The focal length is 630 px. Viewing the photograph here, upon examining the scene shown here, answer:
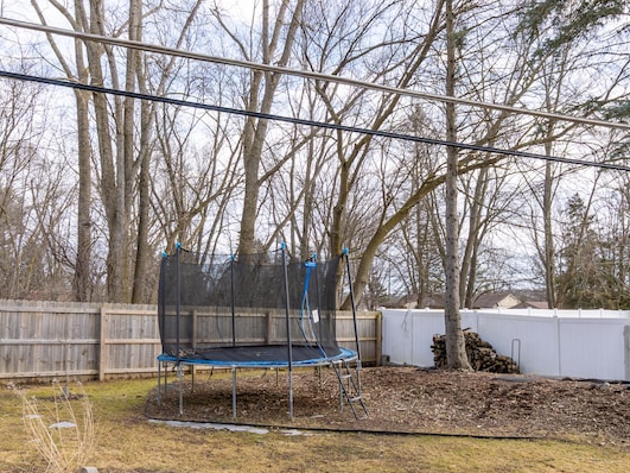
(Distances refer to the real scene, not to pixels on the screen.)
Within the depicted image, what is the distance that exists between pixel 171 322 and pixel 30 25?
211 inches

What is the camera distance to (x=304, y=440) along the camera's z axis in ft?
20.4

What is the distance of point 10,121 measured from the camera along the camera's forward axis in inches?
640

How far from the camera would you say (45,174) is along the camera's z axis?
19.2 metres

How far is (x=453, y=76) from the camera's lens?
11128mm

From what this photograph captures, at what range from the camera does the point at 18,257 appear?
17339mm

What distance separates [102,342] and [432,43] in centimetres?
833

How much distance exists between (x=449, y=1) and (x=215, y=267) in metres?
6.33

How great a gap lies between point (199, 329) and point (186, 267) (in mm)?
855

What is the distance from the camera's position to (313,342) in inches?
314

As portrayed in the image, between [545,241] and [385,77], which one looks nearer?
[385,77]

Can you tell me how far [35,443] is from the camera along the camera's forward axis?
555cm

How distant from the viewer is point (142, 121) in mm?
16218

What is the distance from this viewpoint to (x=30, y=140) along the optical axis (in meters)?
17.0

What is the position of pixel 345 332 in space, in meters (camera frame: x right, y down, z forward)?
(0.68, 2.10, 13.91)

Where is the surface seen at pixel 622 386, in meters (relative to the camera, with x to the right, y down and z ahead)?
(4.29, 2.09, 8.81)

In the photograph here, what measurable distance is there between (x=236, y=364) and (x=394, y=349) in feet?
23.9

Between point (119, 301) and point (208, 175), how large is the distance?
833cm

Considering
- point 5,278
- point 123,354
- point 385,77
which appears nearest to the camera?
point 123,354

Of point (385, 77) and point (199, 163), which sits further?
point (199, 163)

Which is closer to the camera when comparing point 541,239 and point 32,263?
point 32,263

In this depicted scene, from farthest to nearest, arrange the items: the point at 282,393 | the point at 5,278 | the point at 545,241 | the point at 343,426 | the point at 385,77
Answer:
the point at 545,241 → the point at 5,278 → the point at 385,77 → the point at 282,393 → the point at 343,426

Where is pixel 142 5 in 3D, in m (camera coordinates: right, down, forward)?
(-4.14, -5.55, 15.18)
